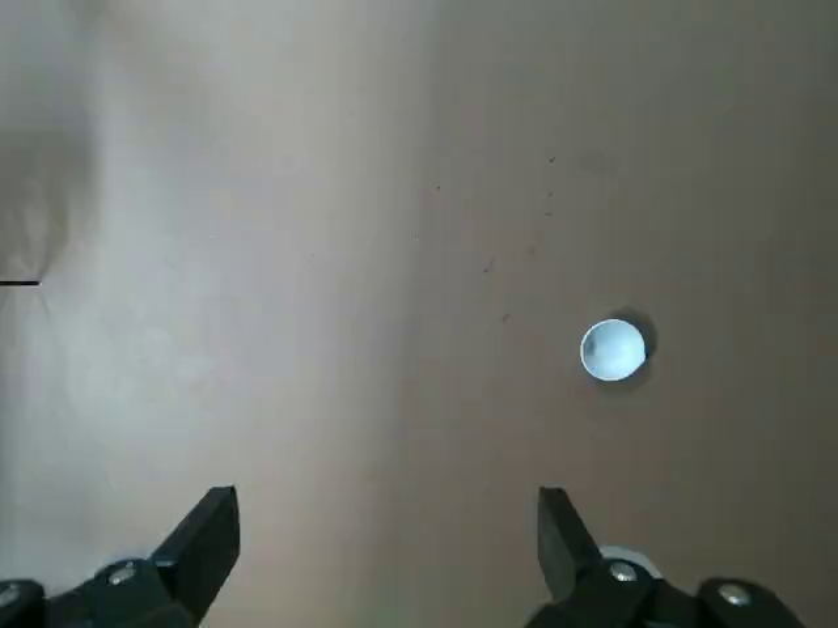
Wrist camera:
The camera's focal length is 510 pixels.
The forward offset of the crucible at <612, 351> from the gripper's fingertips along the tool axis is 38.9 centimeters.
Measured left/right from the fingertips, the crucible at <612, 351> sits 21.3 centimeters right.
